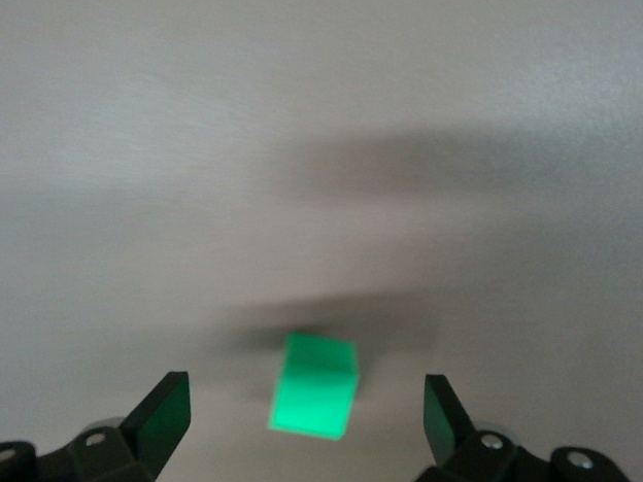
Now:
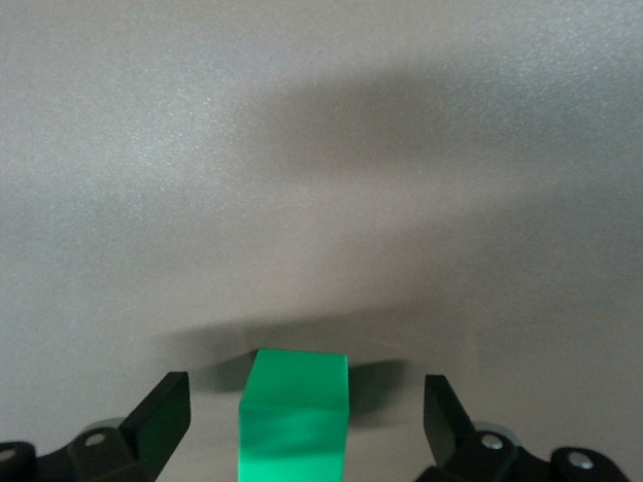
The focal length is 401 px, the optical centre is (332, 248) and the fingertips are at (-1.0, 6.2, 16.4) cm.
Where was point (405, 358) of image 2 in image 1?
[408, 334]
